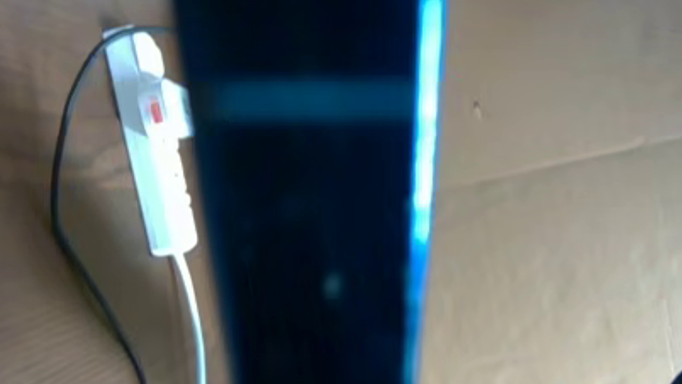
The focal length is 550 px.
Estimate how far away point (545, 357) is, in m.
0.87
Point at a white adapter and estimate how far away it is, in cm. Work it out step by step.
Location: (153, 99)
Edges: (136, 32), (186, 251)
Span in pixels = sqrt((186 - 136)**2 + (251 - 32)**2) = 225 px
True span ~ 19.8 cm
Depth = focal length * true span / span in pixels = 550 * 19.8 / 225 = 48.4 cm
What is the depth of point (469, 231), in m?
0.87
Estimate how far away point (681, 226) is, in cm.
81.2
